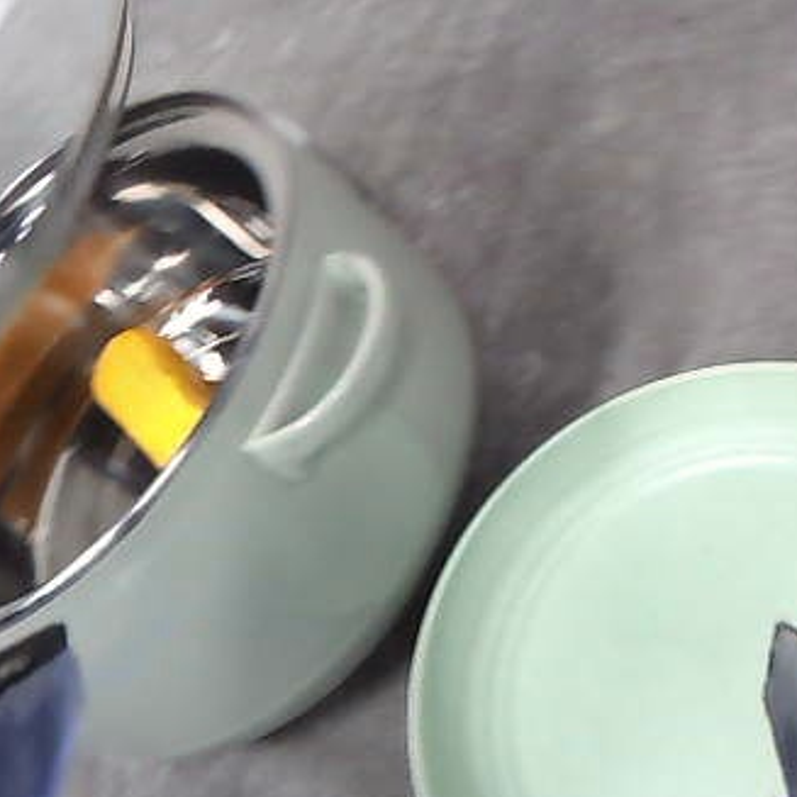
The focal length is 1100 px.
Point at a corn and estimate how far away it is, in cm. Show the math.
Position in the image: (149, 393)
Edges: (118, 423), (184, 358)
Size in pixels = √((184 − 118)² + (423 − 358)²) = 93 px
Real size ≈ 3.8 cm
Distance from the camera = focal length × real size / size in pixels = 1100 × 3.8 / 93 = 44.9 cm
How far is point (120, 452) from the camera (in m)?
0.494
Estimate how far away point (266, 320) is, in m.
0.333
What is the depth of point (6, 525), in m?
0.465
